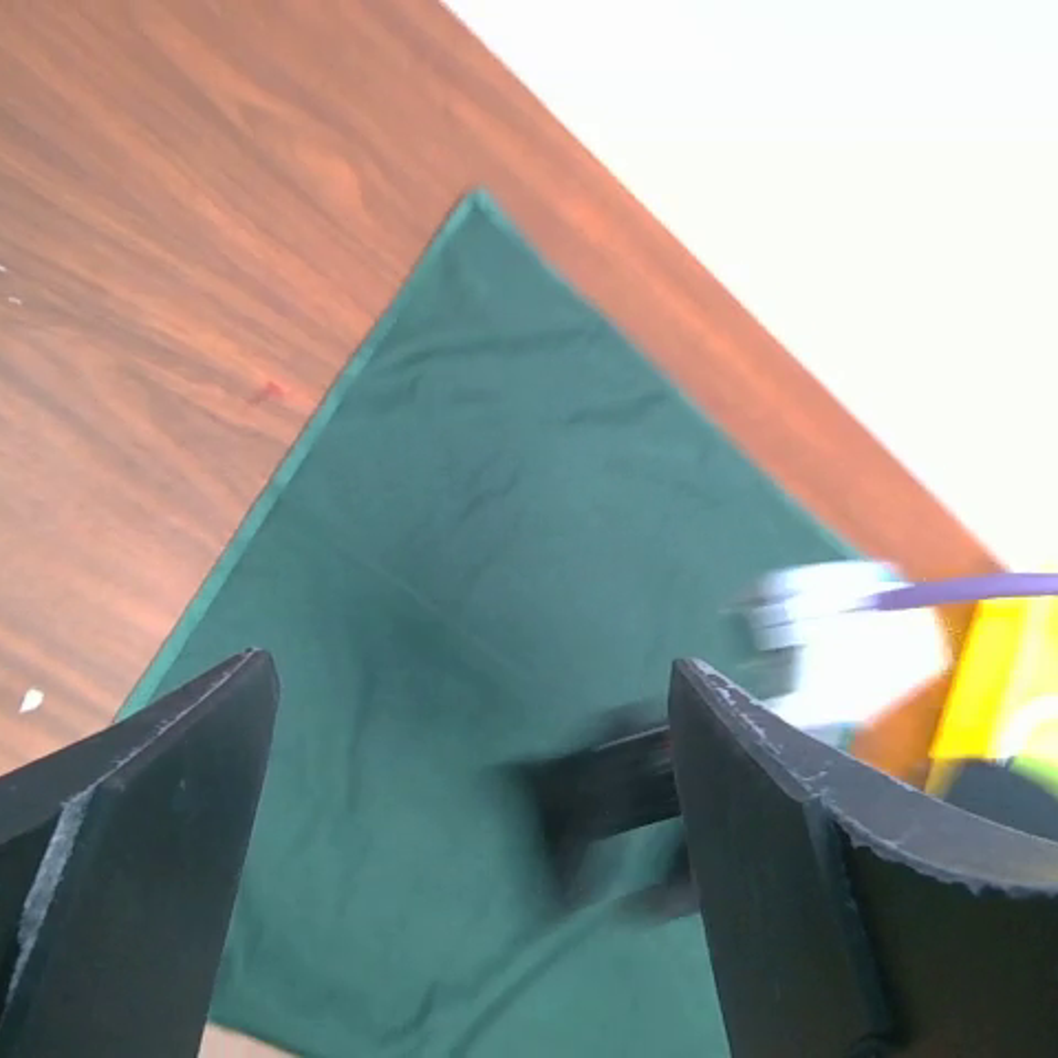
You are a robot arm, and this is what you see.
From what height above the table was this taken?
The lens's height over the table is 18 in.
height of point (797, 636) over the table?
Point (797, 636) is 10 in above the table.
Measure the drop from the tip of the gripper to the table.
The fingertips are 13 in off the table.
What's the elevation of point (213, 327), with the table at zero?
Point (213, 327) is 0 in above the table.
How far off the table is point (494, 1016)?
Relative to the table, the height of point (494, 1016) is 0 in.
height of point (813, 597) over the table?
Measured up from the table, point (813, 597) is at 10 in.
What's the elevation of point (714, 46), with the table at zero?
Measured up from the table, point (714, 46) is at 4 in.
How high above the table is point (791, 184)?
Measured up from the table, point (791, 184) is at 3 in.
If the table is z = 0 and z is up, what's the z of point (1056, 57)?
Measured up from the table, point (1056, 57) is at 10 in.
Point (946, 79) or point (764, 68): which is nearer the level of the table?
Of point (946, 79) and point (764, 68), point (764, 68) is lower.
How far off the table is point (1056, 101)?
Relative to the table, the height of point (1056, 101) is 9 in.
